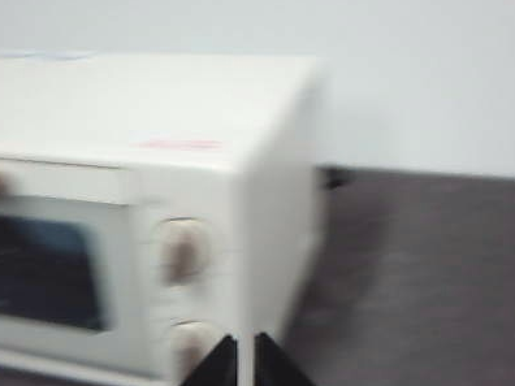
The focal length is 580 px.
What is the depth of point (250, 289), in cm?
33.8
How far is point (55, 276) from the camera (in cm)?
39.5
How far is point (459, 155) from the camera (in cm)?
71.4
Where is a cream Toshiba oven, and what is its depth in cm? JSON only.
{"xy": [78, 216], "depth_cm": 35.6}
